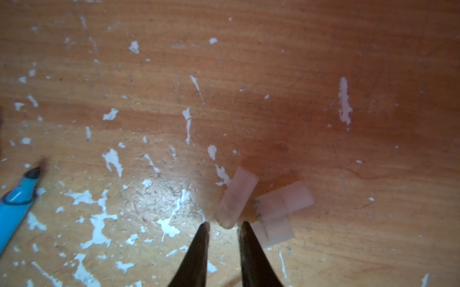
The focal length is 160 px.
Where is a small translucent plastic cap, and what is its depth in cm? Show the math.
Location: (285, 200)
Edge pixels: (256, 212), (309, 191)
Apparent span = sqrt((309 - 256)^2 + (212 - 191)^2) = 57 px
True span: about 3.9 cm
Depth = focal length * true span / apparent span = 160 * 3.9 / 57 = 10.9 cm
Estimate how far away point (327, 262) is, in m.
0.118
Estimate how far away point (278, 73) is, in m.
0.102
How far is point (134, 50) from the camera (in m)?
0.103
